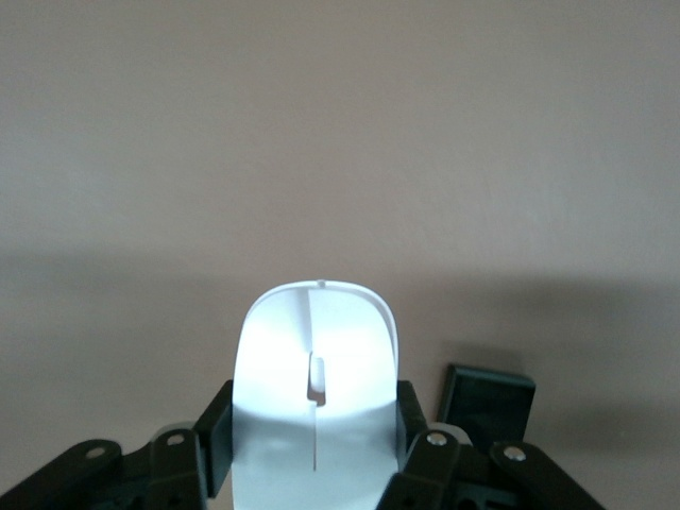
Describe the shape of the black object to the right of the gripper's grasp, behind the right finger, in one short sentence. It is a roughly rectangular block with slightly rounded corners.
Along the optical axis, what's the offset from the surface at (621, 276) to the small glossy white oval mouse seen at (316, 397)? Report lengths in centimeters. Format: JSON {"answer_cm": -21.5}
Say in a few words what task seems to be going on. gripping a computer mouse
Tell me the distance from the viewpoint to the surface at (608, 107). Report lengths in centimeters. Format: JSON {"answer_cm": 34.0}
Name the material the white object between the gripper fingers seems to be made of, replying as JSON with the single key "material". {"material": "plastic"}
